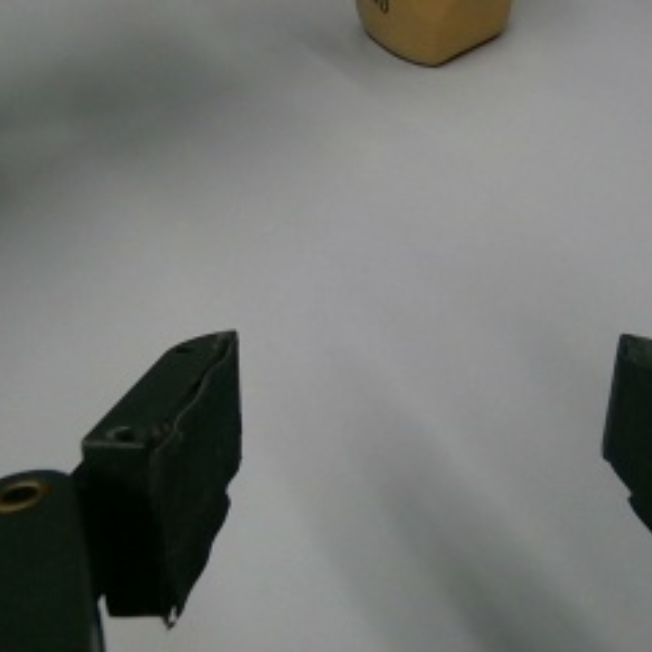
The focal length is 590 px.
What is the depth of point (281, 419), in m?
0.192
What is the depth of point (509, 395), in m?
0.183
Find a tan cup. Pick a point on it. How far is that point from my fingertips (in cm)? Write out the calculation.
Where the fingertips would meet: at (412, 360), depth ≈ 11.2 cm
Tan cup: at (427, 31), depth ≈ 27.7 cm
Ahead = object depth - fingertip depth = 27.7 - 11.2 = 16.5 cm
Right of the fingertips ≈ 2.0 cm
Down from the fingertips ≈ -14.5 cm
Distance = √(ahead² + right² + down²) = √(16.5² + 2.0² + (-14.5)²) = 22.1 cm
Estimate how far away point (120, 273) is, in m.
0.245
